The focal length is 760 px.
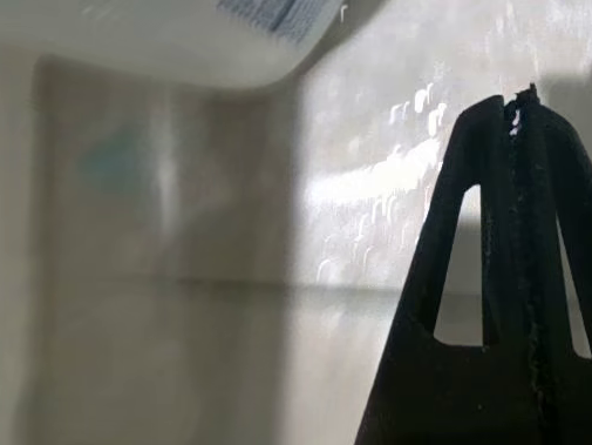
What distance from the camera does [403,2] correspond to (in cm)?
23.6

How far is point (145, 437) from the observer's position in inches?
10.47

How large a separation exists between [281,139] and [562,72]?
0.304ft

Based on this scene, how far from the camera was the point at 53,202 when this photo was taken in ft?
0.904

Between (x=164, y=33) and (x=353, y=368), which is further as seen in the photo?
(x=353, y=368)

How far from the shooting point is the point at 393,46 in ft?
0.782

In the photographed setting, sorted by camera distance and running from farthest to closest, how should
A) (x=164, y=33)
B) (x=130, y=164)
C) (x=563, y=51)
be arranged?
(x=130, y=164) > (x=563, y=51) > (x=164, y=33)

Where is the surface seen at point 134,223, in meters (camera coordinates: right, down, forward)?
(-0.052, 0.000, 0.267)

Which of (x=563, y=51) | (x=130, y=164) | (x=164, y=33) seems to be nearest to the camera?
(x=164, y=33)

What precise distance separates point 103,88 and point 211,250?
66 mm

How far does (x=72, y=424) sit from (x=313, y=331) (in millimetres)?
87

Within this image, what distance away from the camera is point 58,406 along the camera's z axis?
27.4 centimetres

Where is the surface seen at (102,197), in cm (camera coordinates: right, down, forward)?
(-6.3, -0.9, 27.0)

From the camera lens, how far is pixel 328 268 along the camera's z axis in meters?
0.248

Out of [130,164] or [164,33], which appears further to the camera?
[130,164]

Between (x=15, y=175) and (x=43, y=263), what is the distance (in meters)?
0.031

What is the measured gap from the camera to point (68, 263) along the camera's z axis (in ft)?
0.899

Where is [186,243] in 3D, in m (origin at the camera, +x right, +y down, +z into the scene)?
(-0.034, 0.006, 0.262)

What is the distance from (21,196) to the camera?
0.277m

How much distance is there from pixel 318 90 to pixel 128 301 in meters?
0.094

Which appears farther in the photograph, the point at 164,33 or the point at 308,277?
the point at 308,277

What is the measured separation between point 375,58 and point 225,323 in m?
0.099

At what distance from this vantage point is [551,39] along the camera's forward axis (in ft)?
0.732
